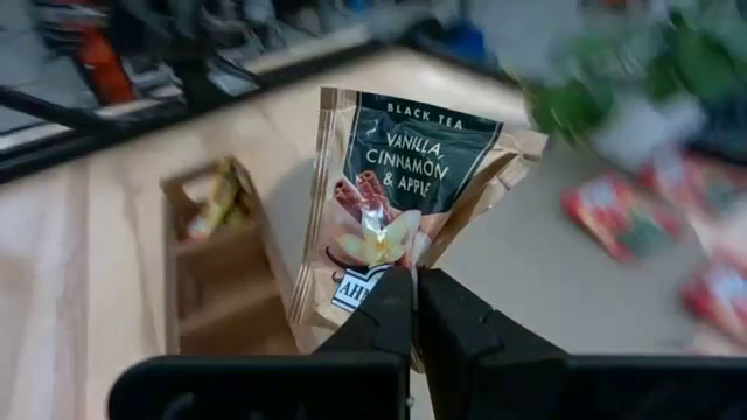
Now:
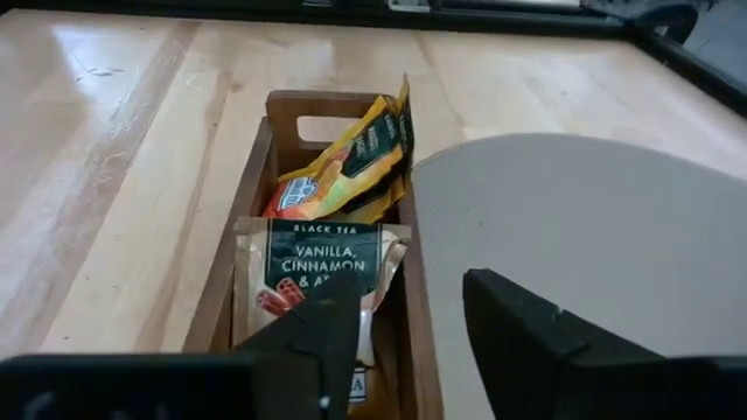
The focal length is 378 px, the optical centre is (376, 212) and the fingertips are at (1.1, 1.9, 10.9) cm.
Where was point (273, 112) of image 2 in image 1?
[167, 188]
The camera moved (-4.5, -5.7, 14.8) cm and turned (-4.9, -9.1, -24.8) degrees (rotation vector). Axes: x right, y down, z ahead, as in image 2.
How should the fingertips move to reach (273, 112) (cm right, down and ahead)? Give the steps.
Match in image 1: (167, 188)
Lens distortion: small, but the parallax is too slight for a reliable depth
Depth ≈ 19.4 cm
Right of the camera = (x - centre x) · depth / focal length = (273 - 376) · 19.4 / 378 = -5.3 cm
Down from the camera = (y - centre y) · depth / focal length = (112 - 212) · 19.4 / 378 = -5.1 cm
Offset = (right, down, depth) - fingertips = (-5.3, -5.1, 19.4) - (1.1, 1.9, 10.9) = (-6.4, -7.0, 8.5) cm
Between the fingers? no
